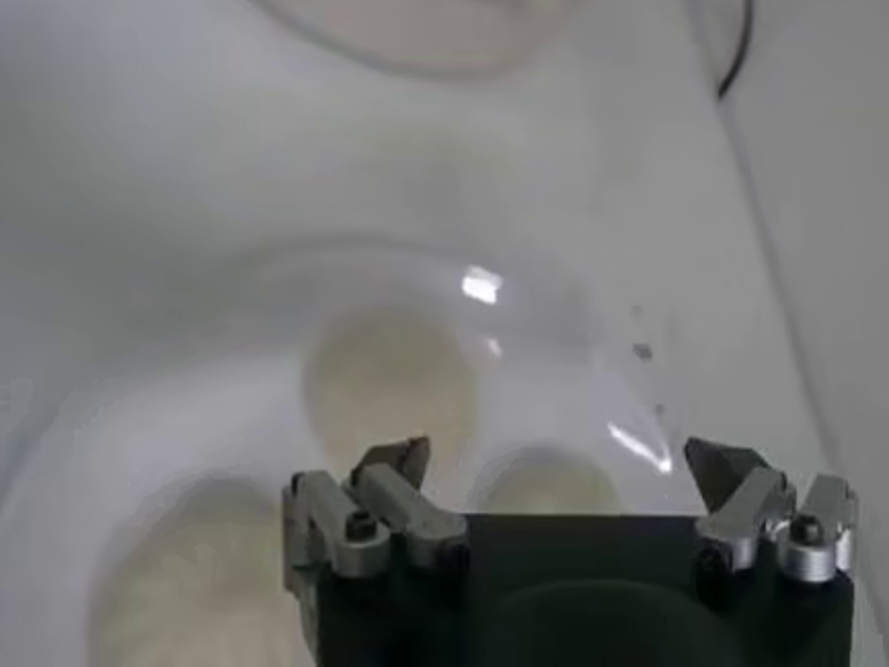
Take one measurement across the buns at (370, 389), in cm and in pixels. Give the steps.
Actual span: about 8.5 cm
Edge pixels: (304, 387), (476, 394)
Span in pixels = sqrt((476 - 304)^2 + (394 - 387)^2) = 172 px
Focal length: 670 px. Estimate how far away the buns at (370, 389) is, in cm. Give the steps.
Distance from the camera = focal length * actual span / span in pixels = 670 * 8.5 / 172 = 33.1 cm
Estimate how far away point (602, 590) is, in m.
0.136
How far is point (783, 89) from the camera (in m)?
0.554
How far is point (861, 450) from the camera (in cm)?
45.5
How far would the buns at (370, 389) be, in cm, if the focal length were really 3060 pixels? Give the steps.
Distance from the camera = focal length * actual span / span in pixels = 3060 * 8.5 / 172 = 151.2 cm
